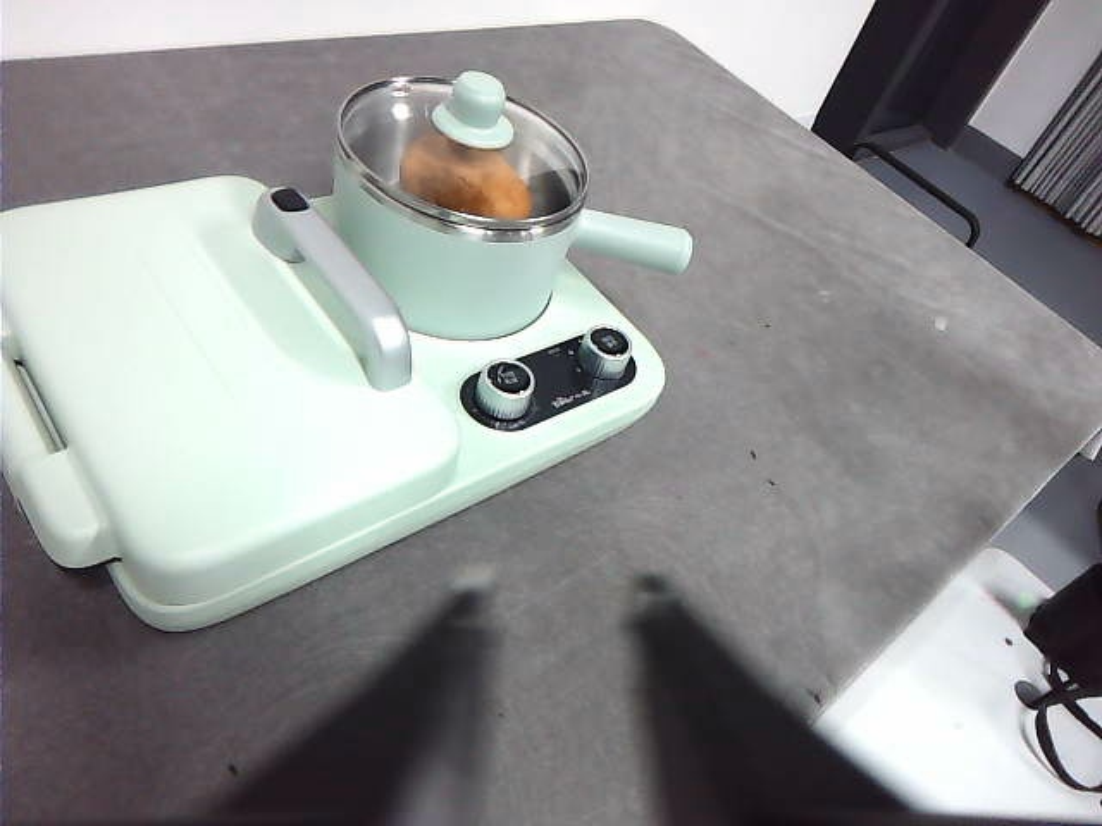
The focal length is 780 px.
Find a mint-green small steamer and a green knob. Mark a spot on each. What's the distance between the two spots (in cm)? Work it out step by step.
Mint-green small steamer: pixel (465, 276), depth ~ 45.8 cm
Green knob: pixel (472, 119), depth ~ 45.5 cm
Difference across the image ~ 9.0 cm
Depth difference = 45.8 - 45.5 = 0.3 cm
Distance = sqrt(difference across the image**2 + depth difference**2) = sqrt(9.0**2 + 0.3**2) = 9.0 cm
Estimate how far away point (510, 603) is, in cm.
45.2
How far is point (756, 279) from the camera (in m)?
0.76
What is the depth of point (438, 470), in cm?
39.5
